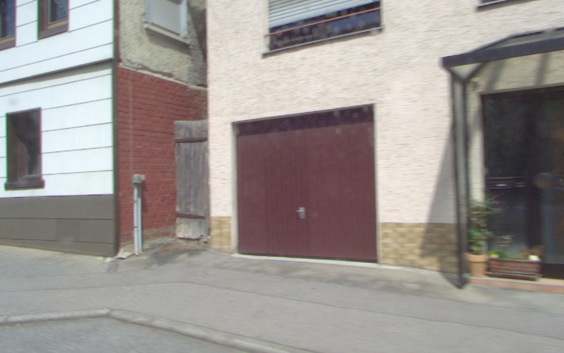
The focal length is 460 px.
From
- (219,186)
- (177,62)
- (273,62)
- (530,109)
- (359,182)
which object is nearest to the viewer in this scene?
(530,109)

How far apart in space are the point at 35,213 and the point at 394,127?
20.2ft

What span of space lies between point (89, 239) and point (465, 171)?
18.5ft

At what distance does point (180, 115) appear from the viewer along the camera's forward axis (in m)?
8.40

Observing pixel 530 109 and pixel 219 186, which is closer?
pixel 530 109

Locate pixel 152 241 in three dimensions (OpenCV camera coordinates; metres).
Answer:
(-2.13, 1.03, 7.74)

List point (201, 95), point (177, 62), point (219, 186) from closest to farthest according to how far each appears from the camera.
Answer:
point (219, 186)
point (177, 62)
point (201, 95)

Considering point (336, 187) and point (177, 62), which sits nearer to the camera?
point (336, 187)

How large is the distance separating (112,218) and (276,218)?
8.14ft

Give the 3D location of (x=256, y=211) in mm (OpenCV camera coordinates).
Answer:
(-397, 530, 7350)

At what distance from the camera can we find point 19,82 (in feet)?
27.5

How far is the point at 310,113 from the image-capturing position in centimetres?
681

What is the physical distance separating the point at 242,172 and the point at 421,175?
116 inches

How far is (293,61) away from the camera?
22.6ft

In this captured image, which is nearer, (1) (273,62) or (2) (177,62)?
(1) (273,62)

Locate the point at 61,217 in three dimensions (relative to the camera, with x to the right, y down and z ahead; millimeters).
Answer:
(-3600, 640, 7752)

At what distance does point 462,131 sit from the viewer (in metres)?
5.48

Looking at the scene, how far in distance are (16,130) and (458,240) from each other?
25.5 ft

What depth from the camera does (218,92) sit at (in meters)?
7.70

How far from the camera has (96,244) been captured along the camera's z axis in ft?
24.0

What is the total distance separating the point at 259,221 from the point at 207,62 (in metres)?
3.53

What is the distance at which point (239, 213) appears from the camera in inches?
297

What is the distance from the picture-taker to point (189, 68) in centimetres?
867
